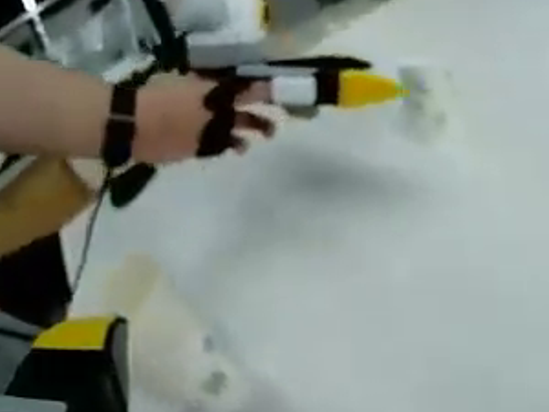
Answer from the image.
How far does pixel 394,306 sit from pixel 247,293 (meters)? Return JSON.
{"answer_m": 0.124}
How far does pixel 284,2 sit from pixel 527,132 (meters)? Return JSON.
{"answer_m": 5.283}
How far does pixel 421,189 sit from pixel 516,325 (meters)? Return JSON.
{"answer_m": 0.155}
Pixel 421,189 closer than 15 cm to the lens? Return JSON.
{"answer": false}
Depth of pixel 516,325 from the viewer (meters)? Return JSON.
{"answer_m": 0.187}
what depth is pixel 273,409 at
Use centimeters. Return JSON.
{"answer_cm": 22.3}
